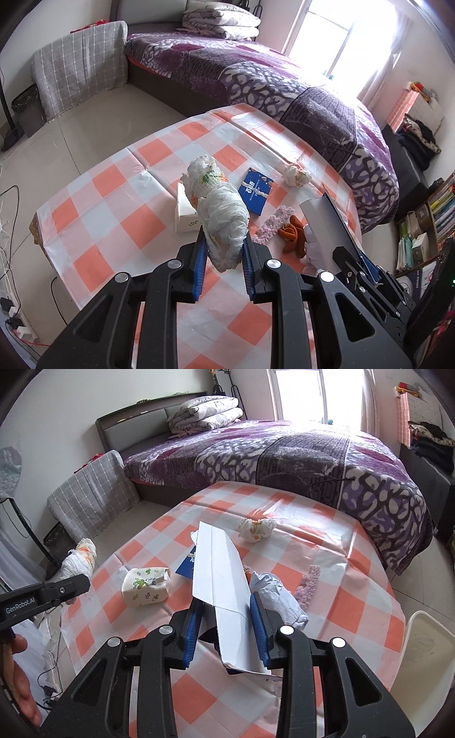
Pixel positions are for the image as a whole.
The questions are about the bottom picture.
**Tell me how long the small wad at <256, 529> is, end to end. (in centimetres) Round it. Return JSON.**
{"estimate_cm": 6}

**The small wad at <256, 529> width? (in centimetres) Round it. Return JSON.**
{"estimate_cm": 4}

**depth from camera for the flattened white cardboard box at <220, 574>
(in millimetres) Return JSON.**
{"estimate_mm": 120}

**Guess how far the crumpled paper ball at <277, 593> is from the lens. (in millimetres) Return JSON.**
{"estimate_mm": 188}

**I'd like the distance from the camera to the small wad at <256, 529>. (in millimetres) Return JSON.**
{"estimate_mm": 307}

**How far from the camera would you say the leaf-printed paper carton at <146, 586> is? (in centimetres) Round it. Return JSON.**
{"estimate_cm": 26}

